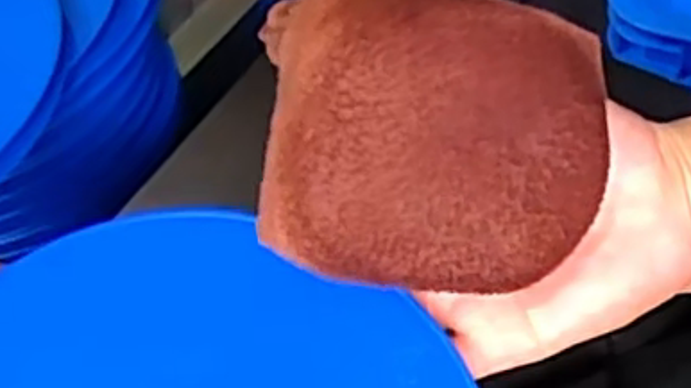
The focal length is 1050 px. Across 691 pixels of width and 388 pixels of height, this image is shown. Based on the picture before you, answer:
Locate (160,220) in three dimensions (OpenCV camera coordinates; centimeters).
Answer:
(-5.7, 0.8, 33.3)

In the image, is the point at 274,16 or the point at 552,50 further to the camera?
the point at 274,16

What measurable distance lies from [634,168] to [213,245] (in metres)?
0.142

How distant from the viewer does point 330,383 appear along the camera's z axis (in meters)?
0.326

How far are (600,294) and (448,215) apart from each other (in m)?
0.072

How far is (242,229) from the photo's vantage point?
0.339 metres

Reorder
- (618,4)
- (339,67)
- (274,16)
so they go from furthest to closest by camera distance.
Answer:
(618,4) > (274,16) > (339,67)

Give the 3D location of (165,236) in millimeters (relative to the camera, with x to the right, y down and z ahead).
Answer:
(-55, 13, 330)

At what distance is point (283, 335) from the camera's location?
32.7 centimetres

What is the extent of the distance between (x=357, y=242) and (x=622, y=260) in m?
0.102

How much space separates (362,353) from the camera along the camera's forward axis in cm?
33.1

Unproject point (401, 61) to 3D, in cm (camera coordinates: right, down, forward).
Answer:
(1.6, -3.6, 28.6)

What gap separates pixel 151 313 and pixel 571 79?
0.145 m

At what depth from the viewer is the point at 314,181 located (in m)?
0.286

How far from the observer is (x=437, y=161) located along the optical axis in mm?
300

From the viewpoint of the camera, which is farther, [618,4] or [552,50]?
[618,4]

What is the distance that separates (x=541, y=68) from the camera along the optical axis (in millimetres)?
309

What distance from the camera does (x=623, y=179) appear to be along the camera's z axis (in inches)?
13.69

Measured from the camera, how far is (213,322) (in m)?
0.323

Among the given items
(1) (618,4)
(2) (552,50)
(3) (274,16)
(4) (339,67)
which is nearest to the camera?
(4) (339,67)

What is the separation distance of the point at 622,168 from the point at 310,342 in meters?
0.119

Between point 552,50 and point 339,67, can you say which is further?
point 552,50

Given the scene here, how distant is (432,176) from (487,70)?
0.113 feet
